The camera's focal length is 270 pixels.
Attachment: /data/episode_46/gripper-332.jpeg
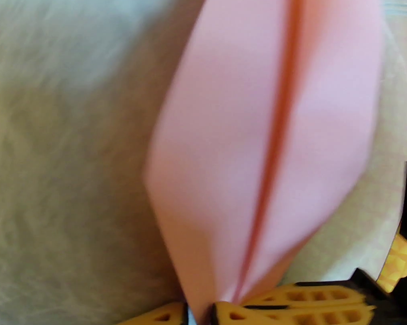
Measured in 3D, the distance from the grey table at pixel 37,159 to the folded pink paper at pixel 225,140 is 5.1 cm.
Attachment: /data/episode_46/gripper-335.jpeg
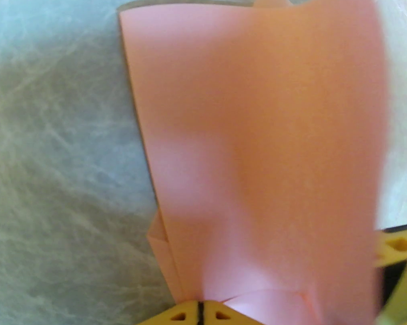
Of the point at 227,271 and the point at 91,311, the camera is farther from the point at 227,271.
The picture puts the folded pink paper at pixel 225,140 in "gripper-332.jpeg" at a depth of 7.7 cm.
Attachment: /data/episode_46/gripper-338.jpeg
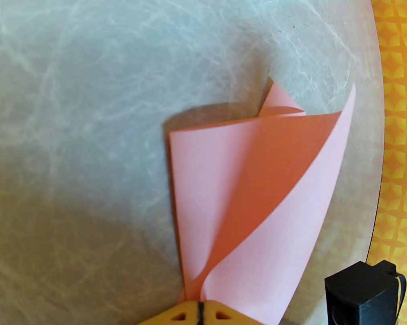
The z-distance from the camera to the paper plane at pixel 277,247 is 9.8 cm.
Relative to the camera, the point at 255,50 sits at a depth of 10.1 cm.
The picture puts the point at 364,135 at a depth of 26.8 cm.
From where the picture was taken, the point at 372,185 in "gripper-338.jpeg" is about 35.3 cm away.
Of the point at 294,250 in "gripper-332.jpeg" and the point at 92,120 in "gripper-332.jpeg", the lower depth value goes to the point at 92,120 in "gripper-332.jpeg".
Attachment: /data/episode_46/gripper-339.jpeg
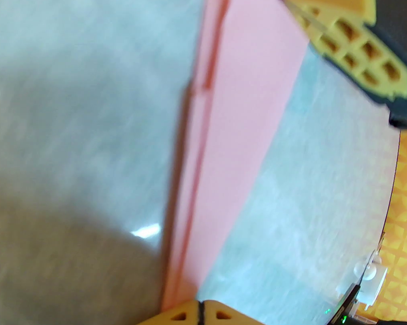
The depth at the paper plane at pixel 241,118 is 8.7 cm.
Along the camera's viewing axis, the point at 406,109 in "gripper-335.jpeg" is 21.0 cm out.
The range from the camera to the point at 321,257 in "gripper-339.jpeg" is 17.7 cm.
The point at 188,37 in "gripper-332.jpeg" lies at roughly 6.7 cm from the camera.
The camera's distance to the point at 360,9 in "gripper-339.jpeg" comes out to 6.3 cm.
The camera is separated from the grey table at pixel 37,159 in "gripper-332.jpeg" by 5.1 cm.
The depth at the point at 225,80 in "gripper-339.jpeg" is 7.9 cm.
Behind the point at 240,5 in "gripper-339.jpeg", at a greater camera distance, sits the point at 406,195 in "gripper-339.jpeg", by 39.0 cm.
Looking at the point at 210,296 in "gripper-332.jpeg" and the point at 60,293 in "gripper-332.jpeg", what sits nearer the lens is the point at 60,293 in "gripper-332.jpeg".
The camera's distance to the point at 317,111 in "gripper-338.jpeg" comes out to 15.1 cm.
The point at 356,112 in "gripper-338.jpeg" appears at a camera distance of 22.7 cm.
